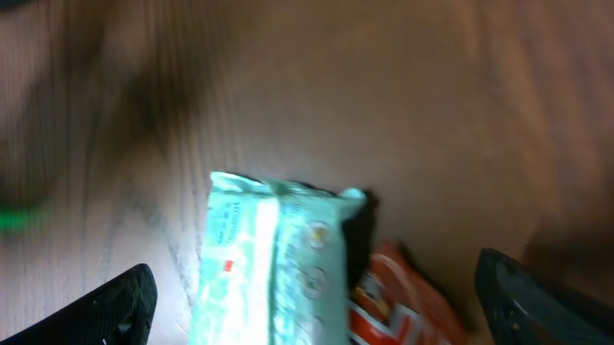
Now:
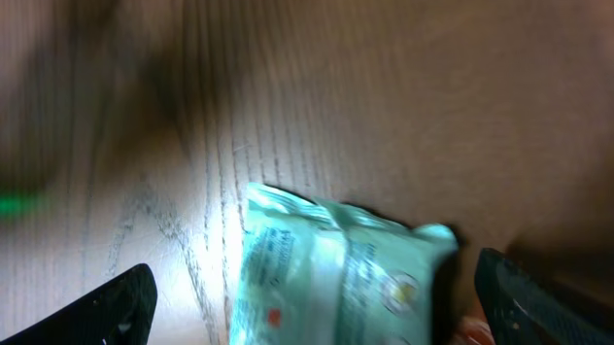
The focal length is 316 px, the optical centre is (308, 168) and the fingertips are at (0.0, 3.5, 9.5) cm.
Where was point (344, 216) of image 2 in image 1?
[282, 188]
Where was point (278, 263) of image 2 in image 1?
[231, 227]
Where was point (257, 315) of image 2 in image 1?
[216, 267]
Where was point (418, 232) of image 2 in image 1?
[338, 195]
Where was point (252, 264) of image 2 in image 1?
[213, 230]
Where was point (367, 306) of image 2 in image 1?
[293, 247]
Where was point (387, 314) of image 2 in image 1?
[307, 251]
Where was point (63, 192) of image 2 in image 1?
[64, 198]
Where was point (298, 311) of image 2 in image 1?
[246, 258]
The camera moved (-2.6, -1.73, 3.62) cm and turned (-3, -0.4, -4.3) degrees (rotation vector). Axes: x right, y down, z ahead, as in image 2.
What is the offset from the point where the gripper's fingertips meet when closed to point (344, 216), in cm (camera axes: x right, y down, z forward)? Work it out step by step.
Match in image 1: (282, 188)
Lens distortion: small
Corrected for the turn = (282, 188) rotated by (3, 0.4, 4.3) degrees = (283, 170)
Disparity in x = 283 - 344 = -61 px
Pixels from centre = 283 - 308 = -25 px
Depth = (focal length * move right - pixels from centre * move ahead) / disparity = (316 * (-2.6) - (-25) * 3.62) / (-61) = (-821.6 - (-90.5)) / (-61) = -731.1 / (-61) = 12.0 cm
Right of the camera = (x - centre x) * depth / focal length = (344 - 308) * 12.0 / 316 = 1.4 cm
Down from the camera = (y - centre y) * depth / focal length = (216 - 168) * 12.0 / 316 = 1.8 cm
From the fingertips = (right, down, depth) - fingertips = (1.4, 1.8, 12.0) - (0.0, 3.5, 9.5) = (1.4, -1.7, 2.5) cm
Between the fingers? no
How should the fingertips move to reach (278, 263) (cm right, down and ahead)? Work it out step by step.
Match in image 1: (231, 227)
Lens distortion: small
Corrected for the turn = (231, 227) rotated by (3, 0.4, 4.3) degrees = (230, 204)
Disparity in y = 204 - 263 = -59 px
Pixels from centre = 204 - 168 = 36 px
Depth = (focal length * move down - pixels from centre * move ahead) / disparity = (316 * (-1.73) - 36 * 3.62) / (-59) = (-546.68 - 130.32) / (-59) = -677 / (-59) = 11.5 cm
Right of the camera = (x - centre x) * depth / focal length = (278 - 308) * 11.5 / 316 = -1.1 cm
Down from the camera = (y - centre y) * depth / focal length = (263 - 168) * 11.5 / 316 = 3.5 cm
From the fingertips = (right, down, depth) - fingertips = (-1.1, 3.5, 11.5) - (0.0, 3.5, 9.5) = (-1.1, 0.0, 2.0) cm
Between the fingers? no
